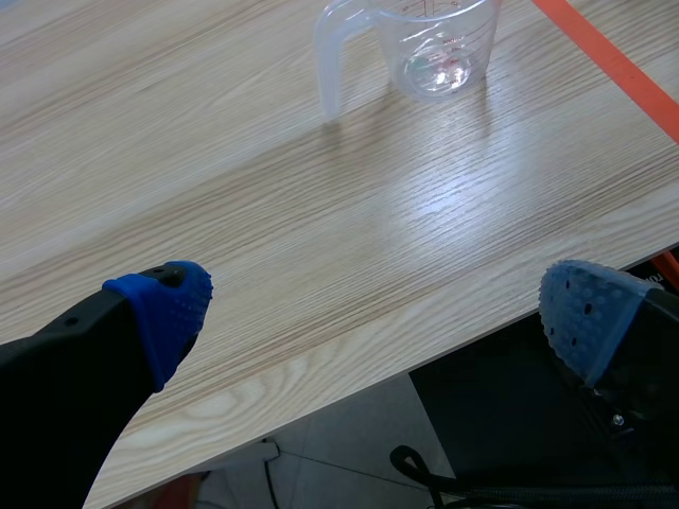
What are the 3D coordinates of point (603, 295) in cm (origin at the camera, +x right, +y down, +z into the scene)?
(5.5, 0.7, 8.8)

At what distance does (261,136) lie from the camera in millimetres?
345

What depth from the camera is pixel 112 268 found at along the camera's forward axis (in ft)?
1.073

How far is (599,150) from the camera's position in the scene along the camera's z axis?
10.95 inches

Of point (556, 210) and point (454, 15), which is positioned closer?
point (454, 15)

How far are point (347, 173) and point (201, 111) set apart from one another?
158 mm

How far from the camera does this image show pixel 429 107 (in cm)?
32.0

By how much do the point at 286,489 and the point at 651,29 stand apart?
0.987 m

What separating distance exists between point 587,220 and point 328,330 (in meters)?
0.180

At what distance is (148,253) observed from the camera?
0.325m

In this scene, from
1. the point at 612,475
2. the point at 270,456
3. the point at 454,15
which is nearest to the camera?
the point at 454,15

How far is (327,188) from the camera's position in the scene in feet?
1.025

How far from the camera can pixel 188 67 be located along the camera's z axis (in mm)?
396

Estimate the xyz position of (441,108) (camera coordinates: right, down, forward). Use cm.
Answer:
(7.5, -11.8, 31.7)

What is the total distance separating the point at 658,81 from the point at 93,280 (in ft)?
1.446

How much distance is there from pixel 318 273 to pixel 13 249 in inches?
10.93

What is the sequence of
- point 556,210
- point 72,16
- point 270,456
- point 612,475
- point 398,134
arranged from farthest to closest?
point 270,456 > point 72,16 > point 612,475 > point 398,134 > point 556,210

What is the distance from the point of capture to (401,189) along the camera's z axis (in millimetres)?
299

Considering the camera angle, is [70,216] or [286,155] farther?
[70,216]

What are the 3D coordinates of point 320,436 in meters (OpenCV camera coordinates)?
(-0.050, 0.397, 0.952)

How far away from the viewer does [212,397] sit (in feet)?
0.894

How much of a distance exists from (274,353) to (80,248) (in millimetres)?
198

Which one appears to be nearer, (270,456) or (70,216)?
(70,216)
